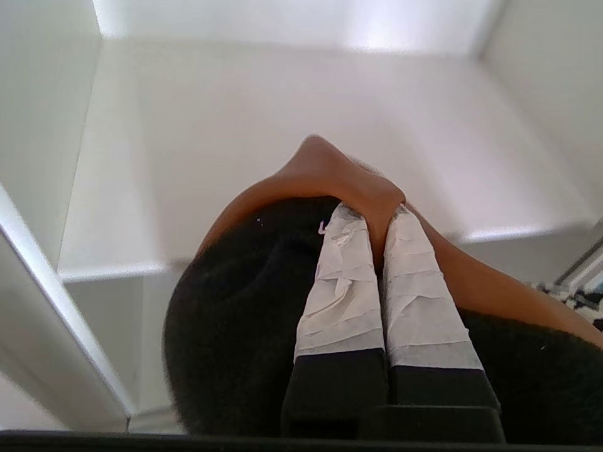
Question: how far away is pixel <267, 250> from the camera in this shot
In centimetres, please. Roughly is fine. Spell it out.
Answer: thirteen centimetres

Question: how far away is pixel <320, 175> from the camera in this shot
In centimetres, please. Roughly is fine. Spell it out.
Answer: thirteen centimetres

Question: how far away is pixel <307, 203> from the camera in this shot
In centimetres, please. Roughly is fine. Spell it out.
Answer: thirteen centimetres

